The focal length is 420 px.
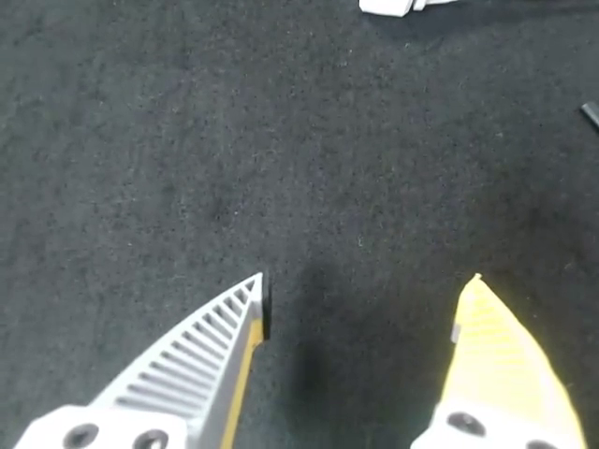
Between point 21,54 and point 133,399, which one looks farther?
point 21,54

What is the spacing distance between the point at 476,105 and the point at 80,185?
157mm

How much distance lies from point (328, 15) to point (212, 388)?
0.510 feet

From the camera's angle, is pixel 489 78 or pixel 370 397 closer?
pixel 370 397

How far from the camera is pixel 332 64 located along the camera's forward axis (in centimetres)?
17.4

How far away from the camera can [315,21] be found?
179mm

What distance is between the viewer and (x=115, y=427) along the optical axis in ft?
0.239

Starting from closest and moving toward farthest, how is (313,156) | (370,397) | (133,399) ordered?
(133,399)
(370,397)
(313,156)

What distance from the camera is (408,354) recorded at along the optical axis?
0.146 metres

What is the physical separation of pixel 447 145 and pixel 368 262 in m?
0.056

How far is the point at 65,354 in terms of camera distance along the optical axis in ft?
0.483

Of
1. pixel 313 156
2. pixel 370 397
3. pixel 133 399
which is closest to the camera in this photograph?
pixel 133 399

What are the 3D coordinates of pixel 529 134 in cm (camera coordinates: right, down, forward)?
(9.3, -3.3, 16.5)

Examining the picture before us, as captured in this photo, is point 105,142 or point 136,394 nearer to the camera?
point 136,394

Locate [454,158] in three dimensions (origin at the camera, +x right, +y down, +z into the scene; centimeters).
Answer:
(6.3, -2.3, 16.3)

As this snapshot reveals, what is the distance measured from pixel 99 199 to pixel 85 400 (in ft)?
0.232

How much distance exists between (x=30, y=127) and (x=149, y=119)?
0.154 ft

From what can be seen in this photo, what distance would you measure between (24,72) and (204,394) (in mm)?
159

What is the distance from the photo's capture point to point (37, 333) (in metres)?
0.149

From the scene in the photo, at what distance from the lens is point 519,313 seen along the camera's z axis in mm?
149

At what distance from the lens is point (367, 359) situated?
5.73 inches

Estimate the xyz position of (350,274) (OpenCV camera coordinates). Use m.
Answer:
(0.022, 0.020, 0.153)

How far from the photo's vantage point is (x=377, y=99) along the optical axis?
0.557 ft
